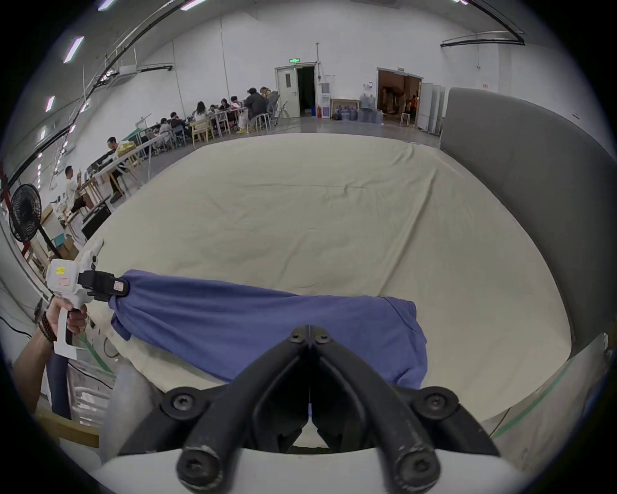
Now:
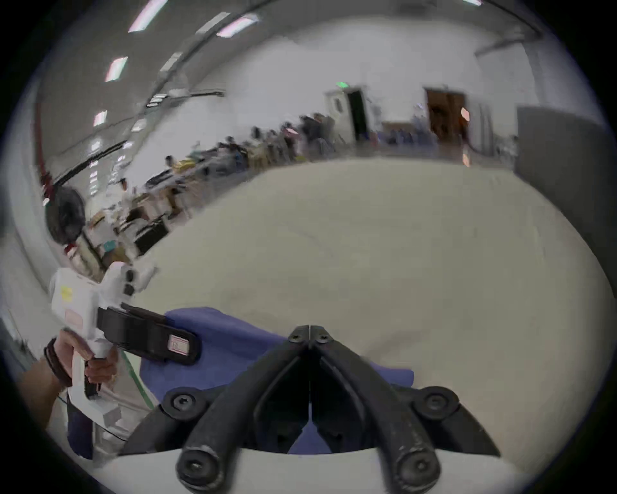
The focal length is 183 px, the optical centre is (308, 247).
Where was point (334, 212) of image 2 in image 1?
[238, 180]
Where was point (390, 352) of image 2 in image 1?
[237, 266]
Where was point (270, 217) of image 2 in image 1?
[190, 189]
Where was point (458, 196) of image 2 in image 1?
[356, 163]
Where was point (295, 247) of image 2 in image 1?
[200, 208]
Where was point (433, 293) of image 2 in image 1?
[283, 230]
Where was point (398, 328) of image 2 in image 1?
[247, 252]
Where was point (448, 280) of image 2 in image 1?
[301, 222]
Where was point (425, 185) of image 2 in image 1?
[330, 154]
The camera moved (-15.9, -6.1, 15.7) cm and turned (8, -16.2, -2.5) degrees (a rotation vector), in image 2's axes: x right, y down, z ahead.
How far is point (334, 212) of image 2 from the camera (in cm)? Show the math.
Same point in image 1: (238, 180)
Lens distortion: too large to triangulate
Depth by eye ≈ 60.5 cm
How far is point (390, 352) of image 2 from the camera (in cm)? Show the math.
Same point in image 1: (237, 266)
Lens distortion: too large to triangulate
Depth by eye ≈ 21.2 cm
